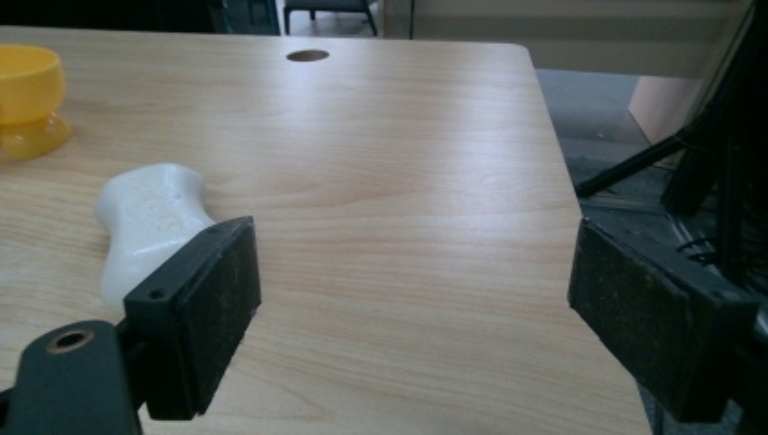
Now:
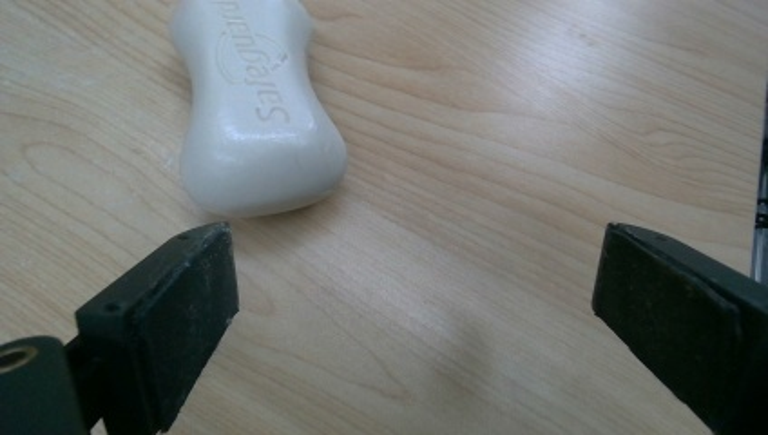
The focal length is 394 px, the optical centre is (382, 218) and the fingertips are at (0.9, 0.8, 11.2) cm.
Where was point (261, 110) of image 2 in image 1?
[161, 227]
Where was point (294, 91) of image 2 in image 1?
[187, 212]
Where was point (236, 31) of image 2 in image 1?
[141, 191]
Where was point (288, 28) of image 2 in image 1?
[182, 181]
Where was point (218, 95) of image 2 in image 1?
[127, 229]
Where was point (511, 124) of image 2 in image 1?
[376, 203]
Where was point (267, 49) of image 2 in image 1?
[165, 194]
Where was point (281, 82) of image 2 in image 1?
[177, 209]
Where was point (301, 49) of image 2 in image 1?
[193, 190]
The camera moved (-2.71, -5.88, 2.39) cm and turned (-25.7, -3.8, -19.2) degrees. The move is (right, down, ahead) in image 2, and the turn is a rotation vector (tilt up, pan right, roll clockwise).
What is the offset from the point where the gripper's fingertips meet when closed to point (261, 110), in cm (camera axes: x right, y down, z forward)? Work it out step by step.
In image 1: (161, 227)
Lens distortion: small
With the camera's turn undone = (161, 227) rotated by (25.7, 3.8, 19.2) degrees = (208, -35)
Shift in y = -35 - 110 = -145 px
Pixels from centre = -35 - 218 = -253 px
Depth = (focal length × move down - pixels from centre × move ahead) / shift = (394 × (-5.88) - (-253) × 2.39) / (-145) = (-2316.72 - (-604.67)) / (-145) = -1712.05 / (-145) = 11.8 cm
Right of the camera = (x - centre x) × depth / focal length = (261 - 382) × 11.8 / 394 = -3.6 cm
Down from the camera = (y - centre y) × depth / focal length = (110 - 218) × 11.8 / 394 = -3.2 cm
From the fingertips = (right, down, depth) - fingertips = (-3.6, -3.2, 11.8) - (0.9, 0.8, 11.2) = (-4.5, -4.0, 0.6) cm
Between the fingers? no
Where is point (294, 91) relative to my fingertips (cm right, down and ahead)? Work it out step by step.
In image 1: (187, 212)
Lens distortion: small
With the camera's turn undone = (187, 212) rotated by (25.7, 3.8, 19.2) degrees = (237, -44)
Shift in y = -44 - 91 = -135 px
Pixels from centre = -44 - 218 = -262 px
Depth = (focal length × move down - pixels from centre × move ahead) / shift = (394 × (-5.88) - (-262) × 2.39) / (-135) = (-2316.72 - (-626.18)) / (-135) = -1690.54 / (-135) = 12.5 cm
Right of the camera = (x - centre x) × depth / focal length = (294 - 382) × 12.5 / 394 = -2.8 cm
Down from the camera = (y - centre y) × depth / focal length = (91 - 218) × 12.5 / 394 = -4.0 cm
From the fingertips = (right, down, depth) - fingertips = (-2.8, -4.0, 12.5) - (0.9, 0.8, 11.2) = (-3.7, -4.8, 1.3) cm
Between the fingers? no
